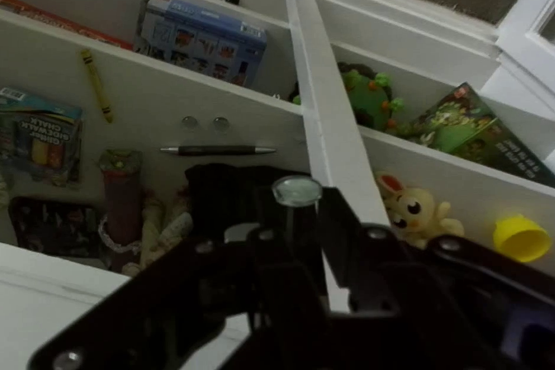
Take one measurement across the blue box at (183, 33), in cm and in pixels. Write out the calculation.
Real size ≈ 19.5 cm
Opposite edges: (139, 19), (261, 59)
Apparent size = √((261 − 139)² + (59 − 19)²) = 128 px
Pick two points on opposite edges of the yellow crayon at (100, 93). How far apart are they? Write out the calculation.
Real size ≈ 8.7 cm
Opposite edges: (84, 49), (111, 123)
Apparent size = √((111 − 84)² + (123 − 49)²) = 79 px
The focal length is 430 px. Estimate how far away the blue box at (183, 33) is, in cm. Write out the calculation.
Depth = focal length × real size ÷ apparent size = 430 × 19.5 ÷ 128 = 65.5 cm
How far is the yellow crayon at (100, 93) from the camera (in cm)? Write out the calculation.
Depth = focal length × real size ÷ apparent size = 430 × 8.7 ÷ 79 = 47.4 cm
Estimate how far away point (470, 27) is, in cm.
102.2
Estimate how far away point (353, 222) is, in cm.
13.8
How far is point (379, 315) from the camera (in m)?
0.10
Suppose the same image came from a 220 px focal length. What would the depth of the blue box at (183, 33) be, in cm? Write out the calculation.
Depth = focal length × real size ÷ apparent size = 220 × 19.5 ÷ 128 = 33.5 cm
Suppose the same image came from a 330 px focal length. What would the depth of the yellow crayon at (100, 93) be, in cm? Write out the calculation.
Depth = focal length × real size ÷ apparent size = 330 × 8.7 ÷ 79 = 36.3 cm
